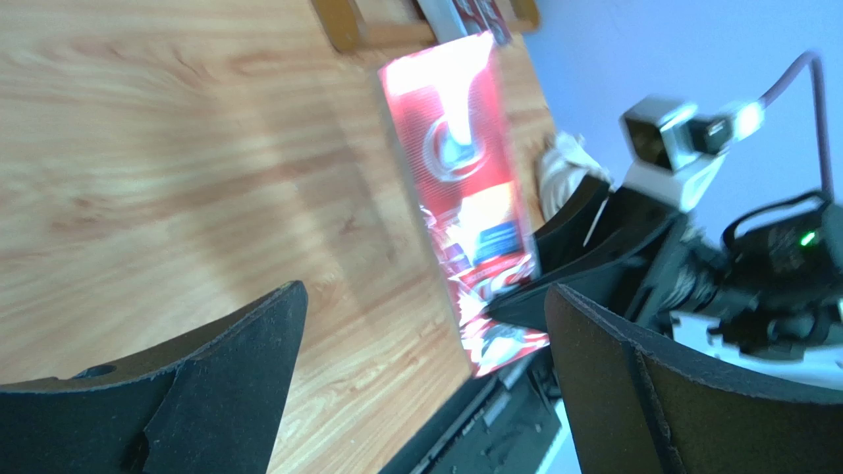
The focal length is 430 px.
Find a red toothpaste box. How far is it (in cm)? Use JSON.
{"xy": [440, 87], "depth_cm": 21.0}
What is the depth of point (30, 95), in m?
0.252
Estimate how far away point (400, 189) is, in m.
0.454
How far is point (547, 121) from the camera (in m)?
0.746
